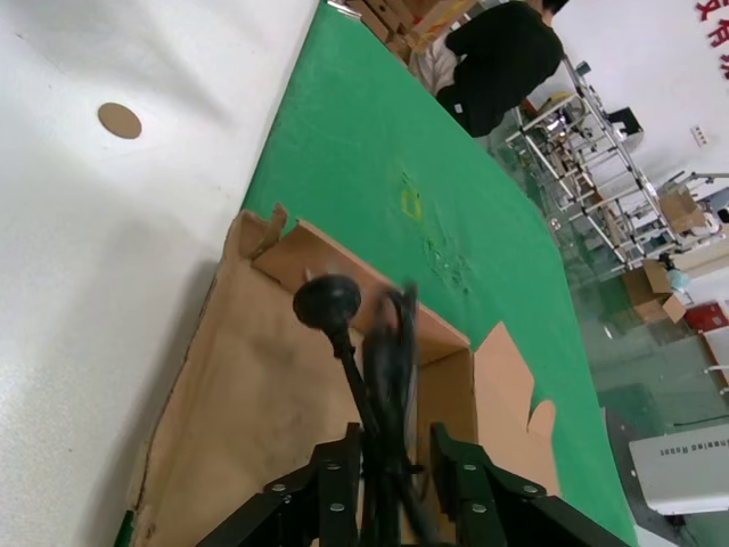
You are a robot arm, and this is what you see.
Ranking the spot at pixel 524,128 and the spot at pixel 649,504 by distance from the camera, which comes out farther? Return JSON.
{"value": "spot at pixel 524,128"}
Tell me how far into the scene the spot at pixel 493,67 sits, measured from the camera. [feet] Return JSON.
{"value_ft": 7.5}
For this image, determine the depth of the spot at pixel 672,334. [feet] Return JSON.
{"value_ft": 17.6}
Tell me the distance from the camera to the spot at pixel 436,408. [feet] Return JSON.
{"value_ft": 1.1}
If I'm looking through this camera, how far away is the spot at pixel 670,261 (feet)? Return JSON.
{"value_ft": 16.0}
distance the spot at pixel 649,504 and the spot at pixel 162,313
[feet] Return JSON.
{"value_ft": 7.8}
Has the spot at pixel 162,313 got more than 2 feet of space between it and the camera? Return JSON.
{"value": false}
